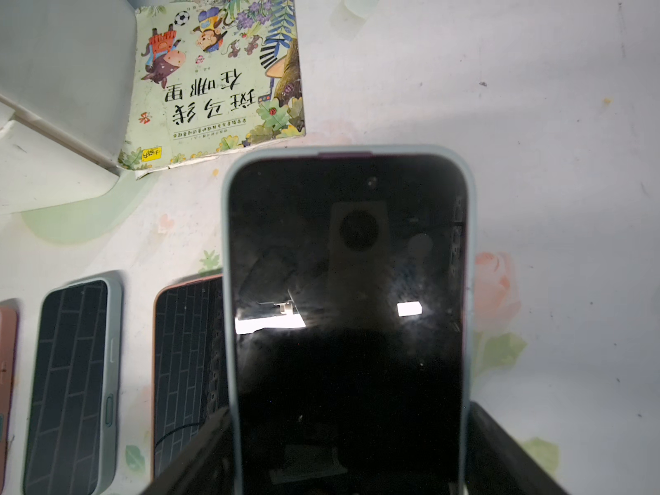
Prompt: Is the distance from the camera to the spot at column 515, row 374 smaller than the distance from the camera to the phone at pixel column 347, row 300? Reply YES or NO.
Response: NO

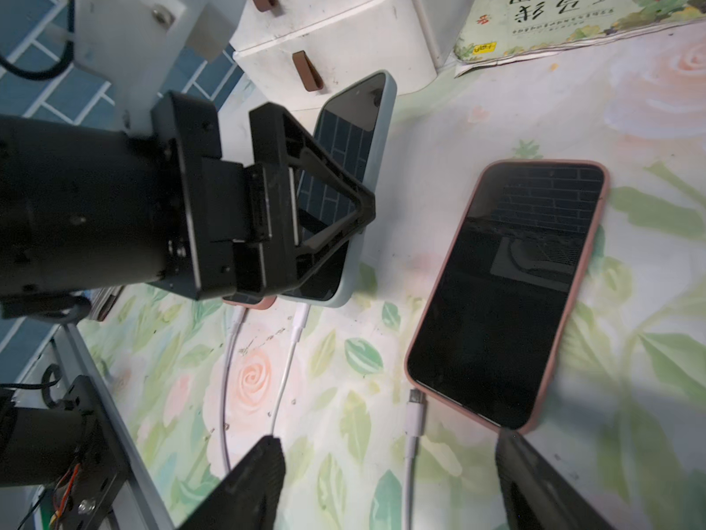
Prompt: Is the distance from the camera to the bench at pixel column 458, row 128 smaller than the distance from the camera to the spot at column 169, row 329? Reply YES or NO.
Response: YES

